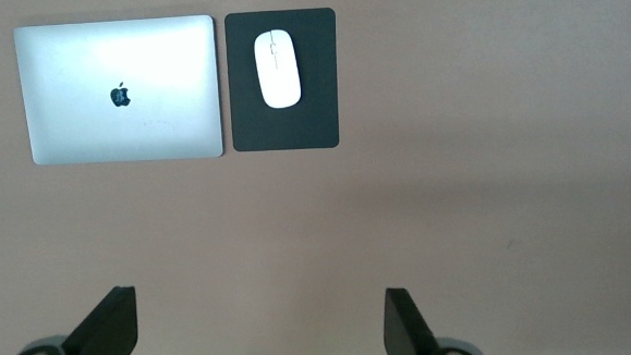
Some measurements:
Q1. Using only one horizontal arrow key, which one, left or right, walks a crosshair from the mouse onto the silver laptop?
A1. left

Q2. Say someone nudges the silver laptop straight toward the middle of the picture. Would it slide left or right?
A2. right

Q3. Suppose you set the mouse and the silver laptop one over the other. Which one could be fully concealed beneath the other, the silver laptop or the mouse?
A3. the mouse

